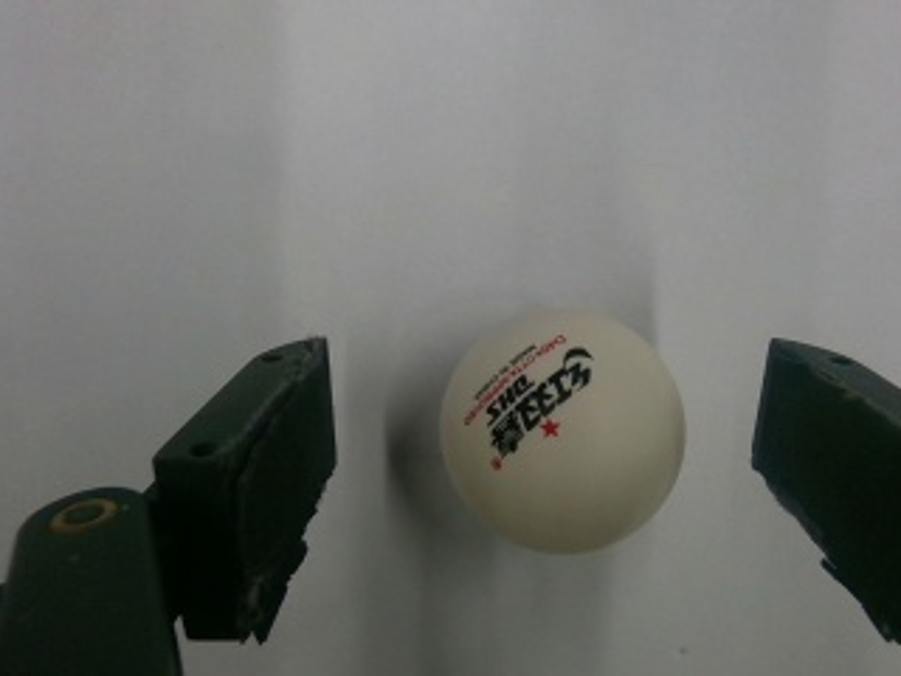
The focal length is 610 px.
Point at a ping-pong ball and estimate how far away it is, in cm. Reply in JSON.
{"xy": [561, 421], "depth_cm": 8.6}
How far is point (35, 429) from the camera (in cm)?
11.4
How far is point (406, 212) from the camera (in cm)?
11.9
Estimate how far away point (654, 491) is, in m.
0.094
